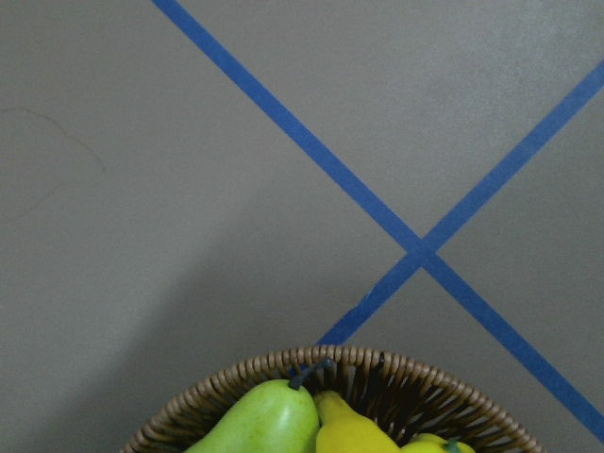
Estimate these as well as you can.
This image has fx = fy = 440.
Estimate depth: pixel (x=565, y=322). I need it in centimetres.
22.0 cm
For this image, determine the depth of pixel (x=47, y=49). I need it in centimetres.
25.4 cm
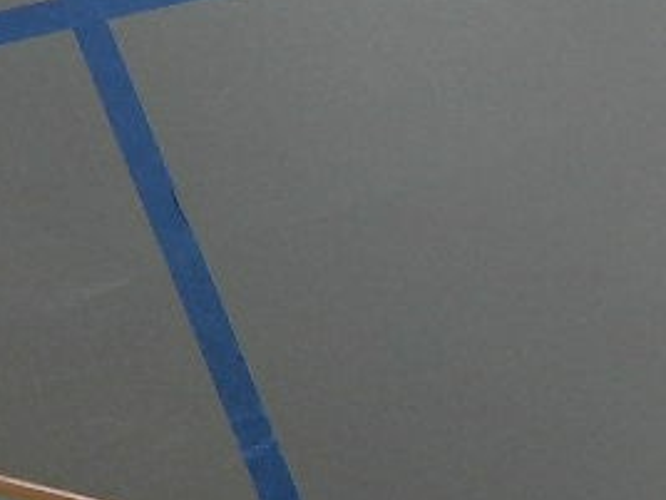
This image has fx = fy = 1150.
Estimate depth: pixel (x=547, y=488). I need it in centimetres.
33.4 cm
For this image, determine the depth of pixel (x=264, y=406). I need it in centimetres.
32.4 cm
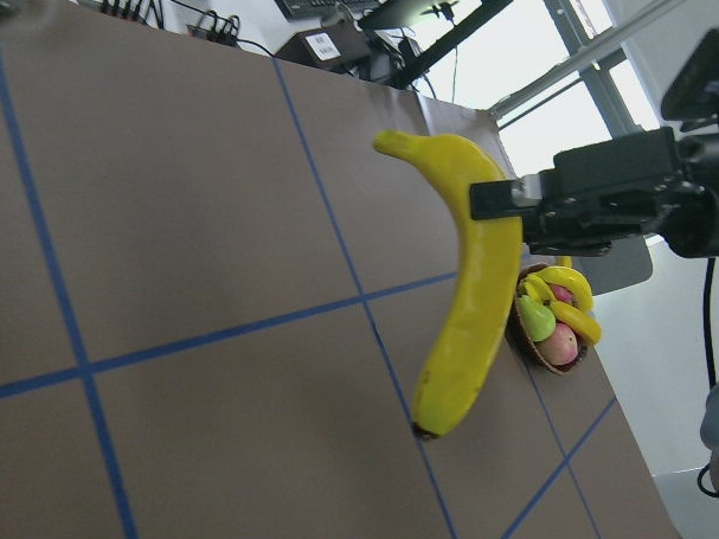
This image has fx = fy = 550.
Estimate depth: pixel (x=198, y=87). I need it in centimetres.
69.4 cm
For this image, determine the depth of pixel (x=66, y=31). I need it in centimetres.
58.7 cm
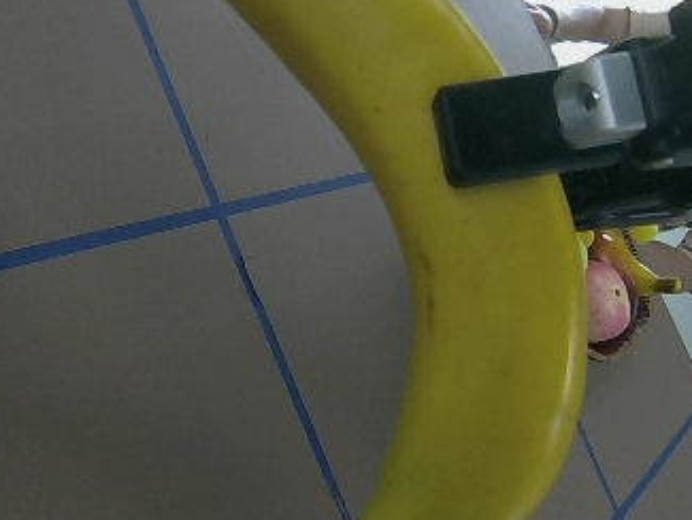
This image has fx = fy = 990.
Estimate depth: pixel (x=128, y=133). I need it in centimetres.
66.3 cm
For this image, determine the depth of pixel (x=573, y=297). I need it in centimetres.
27.1 cm
